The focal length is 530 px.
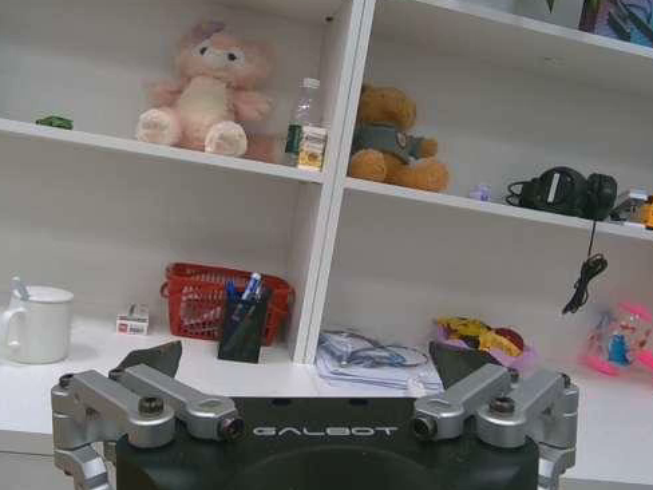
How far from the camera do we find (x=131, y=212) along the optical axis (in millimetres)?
1074

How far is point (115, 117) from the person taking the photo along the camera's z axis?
3.422 feet

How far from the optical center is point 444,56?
1180 mm

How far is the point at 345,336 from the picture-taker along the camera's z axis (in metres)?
0.99

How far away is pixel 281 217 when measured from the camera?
1148mm

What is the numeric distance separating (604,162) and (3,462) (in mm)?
1342

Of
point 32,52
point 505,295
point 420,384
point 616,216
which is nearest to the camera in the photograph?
point 420,384

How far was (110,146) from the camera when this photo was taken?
82.9 centimetres

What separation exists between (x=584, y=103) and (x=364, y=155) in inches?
25.66

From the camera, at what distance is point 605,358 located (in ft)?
4.21

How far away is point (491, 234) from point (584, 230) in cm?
23.6

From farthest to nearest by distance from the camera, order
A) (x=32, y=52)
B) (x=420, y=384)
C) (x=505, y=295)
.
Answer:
(x=505, y=295) > (x=32, y=52) > (x=420, y=384)

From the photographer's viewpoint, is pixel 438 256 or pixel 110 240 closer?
pixel 110 240

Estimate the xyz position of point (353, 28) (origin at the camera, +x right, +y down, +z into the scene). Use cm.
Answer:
(4.7, -37.3, 89.9)

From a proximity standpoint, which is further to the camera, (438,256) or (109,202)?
(438,256)

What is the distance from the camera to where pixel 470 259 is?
1.26 metres

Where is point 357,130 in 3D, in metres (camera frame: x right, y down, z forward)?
(0.062, -0.232, 1.063)

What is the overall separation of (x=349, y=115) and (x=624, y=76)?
0.66 meters

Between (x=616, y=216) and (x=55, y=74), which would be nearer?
(x=55, y=74)

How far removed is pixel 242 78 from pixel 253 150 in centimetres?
14.4

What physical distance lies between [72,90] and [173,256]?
39.8cm

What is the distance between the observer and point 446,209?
123.1 cm

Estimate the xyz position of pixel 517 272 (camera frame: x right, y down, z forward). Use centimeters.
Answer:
(45.2, 6.5, 129.1)
